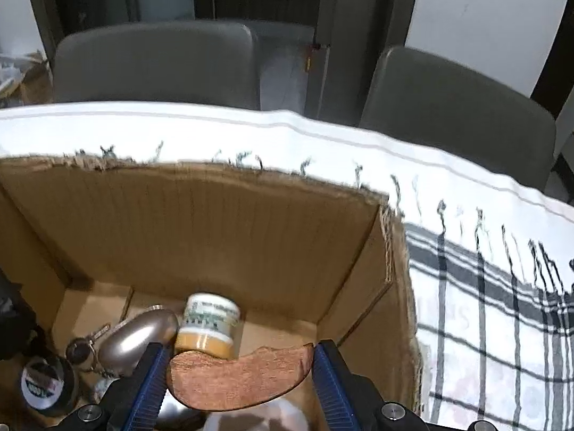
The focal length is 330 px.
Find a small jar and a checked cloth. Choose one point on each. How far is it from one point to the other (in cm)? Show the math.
Small jar: pixel (208, 324), depth ~ 21.3 cm
Checked cloth: pixel (517, 324), depth ~ 24.7 cm
Offset in the image plane ~ 31.1 cm
Depth offset = 24.7 - 21.3 = 3.4 cm
Total distance = sqrt(offset in the image plane**2 + depth offset**2) = sqrt(31.1**2 + 3.4**2) = 31.3 cm
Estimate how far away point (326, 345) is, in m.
0.112
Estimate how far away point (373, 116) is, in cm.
41.5
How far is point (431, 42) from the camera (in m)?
0.811
